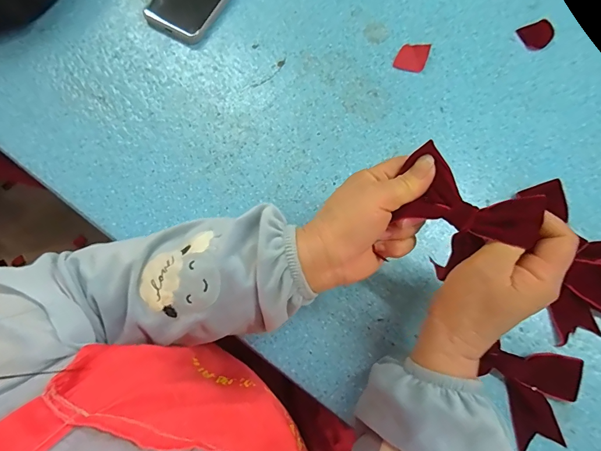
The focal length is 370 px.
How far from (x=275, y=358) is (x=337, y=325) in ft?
0.22

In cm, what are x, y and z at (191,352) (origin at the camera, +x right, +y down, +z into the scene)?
(-10.0, 11.6, 33.9)

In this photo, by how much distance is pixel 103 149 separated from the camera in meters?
0.41

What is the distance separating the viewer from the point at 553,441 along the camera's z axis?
33.0cm

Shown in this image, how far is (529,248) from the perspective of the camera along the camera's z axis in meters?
0.26

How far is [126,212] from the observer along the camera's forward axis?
15.24 inches

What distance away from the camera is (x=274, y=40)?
432 millimetres

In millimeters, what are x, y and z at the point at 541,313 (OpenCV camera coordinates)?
(233, 85, 356)

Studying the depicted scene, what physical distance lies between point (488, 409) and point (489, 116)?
0.30 meters

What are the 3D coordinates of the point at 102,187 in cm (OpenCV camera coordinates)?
(-21.1, -4.1, 39.5)

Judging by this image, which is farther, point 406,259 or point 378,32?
point 378,32

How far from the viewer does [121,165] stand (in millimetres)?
401

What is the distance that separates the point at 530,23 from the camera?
1.429 ft

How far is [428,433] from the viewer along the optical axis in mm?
250

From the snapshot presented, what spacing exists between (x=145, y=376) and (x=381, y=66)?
0.39 metres

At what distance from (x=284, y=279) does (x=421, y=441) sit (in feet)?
0.47

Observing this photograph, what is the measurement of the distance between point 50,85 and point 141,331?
324 millimetres

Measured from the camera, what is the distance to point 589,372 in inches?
13.59

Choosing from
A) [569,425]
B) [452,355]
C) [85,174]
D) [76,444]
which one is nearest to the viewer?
[76,444]

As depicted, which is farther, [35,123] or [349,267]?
[35,123]

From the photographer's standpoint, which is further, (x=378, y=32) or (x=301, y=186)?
(x=378, y=32)

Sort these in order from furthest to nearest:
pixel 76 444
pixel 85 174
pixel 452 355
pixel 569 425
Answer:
1. pixel 85 174
2. pixel 569 425
3. pixel 452 355
4. pixel 76 444

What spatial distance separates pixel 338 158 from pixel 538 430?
0.32m
